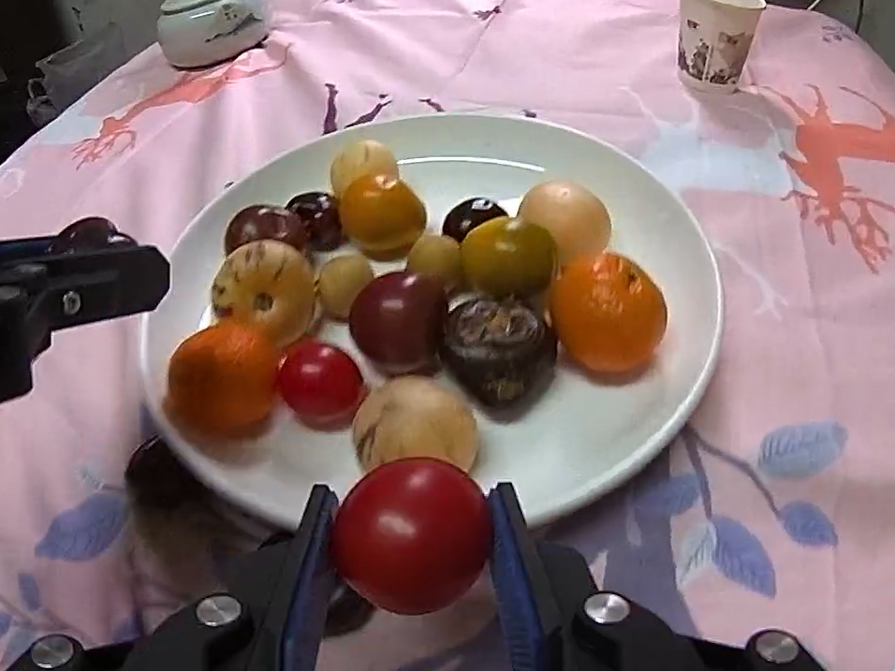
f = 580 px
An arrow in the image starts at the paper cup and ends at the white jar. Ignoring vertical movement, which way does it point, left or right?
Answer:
left
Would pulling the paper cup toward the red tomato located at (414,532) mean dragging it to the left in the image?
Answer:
yes
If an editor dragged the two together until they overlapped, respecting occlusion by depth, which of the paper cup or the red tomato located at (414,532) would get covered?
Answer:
the paper cup
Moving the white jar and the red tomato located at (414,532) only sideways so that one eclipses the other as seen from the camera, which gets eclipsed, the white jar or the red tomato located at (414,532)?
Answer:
the white jar
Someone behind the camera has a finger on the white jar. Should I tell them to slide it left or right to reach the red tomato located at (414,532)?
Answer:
right
